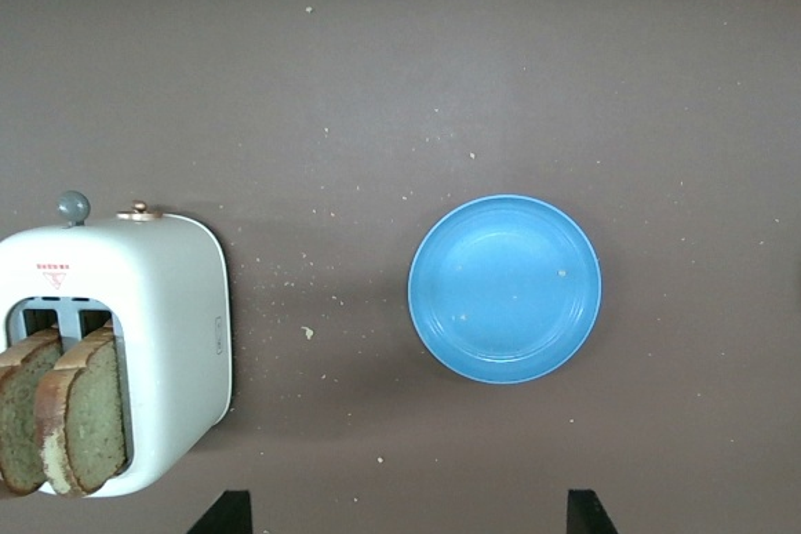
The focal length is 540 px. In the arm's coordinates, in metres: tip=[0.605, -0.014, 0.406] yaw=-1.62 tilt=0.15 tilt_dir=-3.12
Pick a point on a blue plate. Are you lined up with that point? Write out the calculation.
Blue plate: pixel (503, 284)
Going straight down, the gripper lands at: (431, 268)
Offset right in the picture ≈ 0.076 m
Offset up in the picture ≈ -0.020 m
Picture right, in the arm's axes = (cos(yaw), sin(yaw)) = (cos(-1.62), sin(-1.62)) = (-0.049, -0.999)
Picture up, in the arm's axes = (-sin(yaw), cos(yaw)) = (0.999, -0.049)
Move = offset right · picture right + offset up · picture up = 0.076 · (-0.049, -0.999) + (-0.020) · (0.999, -0.049) = (-0.024, -0.075) m
Target = tip + move = (0.605, -0.014) + (-0.024, -0.075) = (0.581, -0.089) m
Distance to move = √((-0.024)² + (-0.075)²) = 0.079 m
Lined up (within 0.02 m)? 0.079 ≥ 0.02, so no
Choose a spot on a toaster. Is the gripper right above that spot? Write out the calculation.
Toaster: pixel (142, 271)
Going straight down, the gripper lands at: (431, 268)
Offset right in the picture ≈ -0.220 m
Offset up in the picture ≈ 0.029 m
Picture right, in the arm's axes = (cos(yaw), sin(yaw)) = (cos(-1.62), sin(-1.62)) = (-0.049, -0.999)
Picture up, in the arm's axes = (-sin(yaw), cos(yaw)) = (0.999, -0.049)
Move = offset right · picture right + offset up · picture up = -0.220 · (-0.049, -0.999) + 0.029 · (0.999, -0.049) = (0.040, 0.218) m
Target = tip + move = (0.605, -0.014) + (0.040, 0.218) = (0.645, 0.204) m
Distance to move = √(0.040² + 0.218²) = 0.222 m
Lined up (within 0.02 m)? 0.222 ≥ 0.02, so no
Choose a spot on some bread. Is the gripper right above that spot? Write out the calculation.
Bread: pixel (32, 355)
Going straight down, the gripper lands at: (431, 268)
Offset right in the picture ≈ -0.287 m
Offset up in the picture ≈ -0.025 m
Picture right, in the arm's axes = (cos(yaw), sin(yaw)) = (cos(-1.62), sin(-1.62)) = (-0.049, -0.999)
Picture up, in the arm's axes = (-sin(yaw), cos(yaw)) = (0.999, -0.049)
Move = offset right · picture right + offset up · picture up = -0.287 · (-0.049, -0.999) + (-0.025) · (0.999, -0.049) = (-0.011, 0.288) m
Target = tip + move = (0.605, -0.014) + (-0.011, 0.288) = (0.594, 0.274) m
Distance to move = √((-0.011)² + 0.288²) = 0.288 m
Lined up (within 0.02 m)? 0.288 ≥ 0.02, so no
